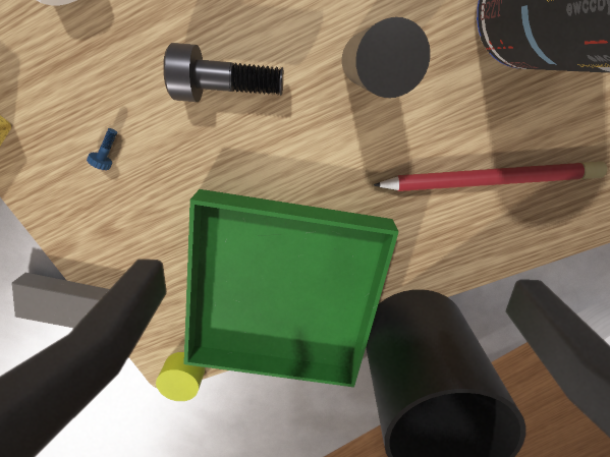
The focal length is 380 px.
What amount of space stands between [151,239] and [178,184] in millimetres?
49

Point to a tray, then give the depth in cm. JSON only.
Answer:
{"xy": [282, 286], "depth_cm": 28.9}

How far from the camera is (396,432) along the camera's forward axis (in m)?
0.255

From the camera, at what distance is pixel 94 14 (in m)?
0.221

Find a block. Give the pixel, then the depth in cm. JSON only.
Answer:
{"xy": [53, 299], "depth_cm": 28.1}

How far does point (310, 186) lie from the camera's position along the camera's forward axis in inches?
10.24

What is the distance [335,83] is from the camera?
23.4 centimetres

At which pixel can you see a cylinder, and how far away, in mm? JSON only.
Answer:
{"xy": [387, 57], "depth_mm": 155}

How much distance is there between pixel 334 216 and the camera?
25.5cm

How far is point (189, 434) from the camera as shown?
36.2 cm

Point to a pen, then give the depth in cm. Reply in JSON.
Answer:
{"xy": [496, 176], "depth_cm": 24.5}

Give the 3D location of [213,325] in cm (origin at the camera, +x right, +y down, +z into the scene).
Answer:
(-7.3, 7.7, 30.4)

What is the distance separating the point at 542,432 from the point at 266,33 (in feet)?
6.747

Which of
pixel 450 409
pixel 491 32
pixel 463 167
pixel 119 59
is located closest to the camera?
pixel 491 32

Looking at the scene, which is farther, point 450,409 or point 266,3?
point 450,409

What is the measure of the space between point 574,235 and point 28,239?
1.295 ft

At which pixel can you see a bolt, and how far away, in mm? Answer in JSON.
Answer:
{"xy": [214, 74], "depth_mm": 211}

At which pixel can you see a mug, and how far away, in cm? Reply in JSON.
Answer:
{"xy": [431, 364], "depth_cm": 22.2}

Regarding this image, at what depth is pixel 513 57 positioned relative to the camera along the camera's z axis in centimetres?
20.0

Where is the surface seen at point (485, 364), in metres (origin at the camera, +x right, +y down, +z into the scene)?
(0.107, 0.081, 0.228)

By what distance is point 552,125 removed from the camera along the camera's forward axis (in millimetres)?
242

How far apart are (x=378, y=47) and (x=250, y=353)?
0.820 feet

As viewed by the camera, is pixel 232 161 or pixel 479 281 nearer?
pixel 232 161
